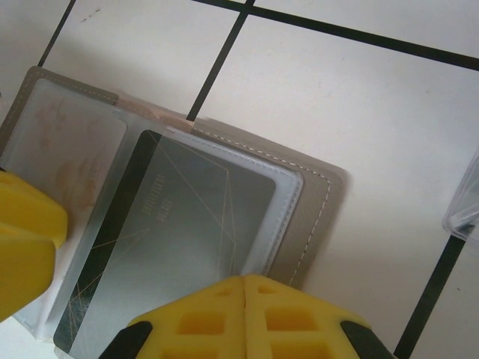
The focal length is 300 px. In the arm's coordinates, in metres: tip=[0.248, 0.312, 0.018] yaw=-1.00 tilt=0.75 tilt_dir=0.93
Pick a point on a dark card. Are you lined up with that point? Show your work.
Dark card: at (179, 239)
Where the gripper would land if lowered vertically: (252, 288)
Offset right in the picture: about -0.022 m
Offset up in the picture: about 0.017 m
Picture right, in the arm's axes = (cos(yaw), sin(yaw)) = (cos(-1.00), sin(-1.00)) = (0.540, -0.841)
Picture up, in the arm's axes = (-sin(yaw), cos(yaw)) = (0.841, 0.540)
Move = offset right * picture right + offset up * picture up = -0.022 * (0.540, -0.841) + 0.017 * (0.841, 0.540) = (0.002, 0.028) m
Goal = tip + move = (0.248, 0.312) + (0.002, 0.028) = (0.250, 0.340) m
Distance to move = sqrt(0.002^2 + 0.028^2) = 0.028 m
Lined up (within 0.02 m)? 0.028 >= 0.02, so no
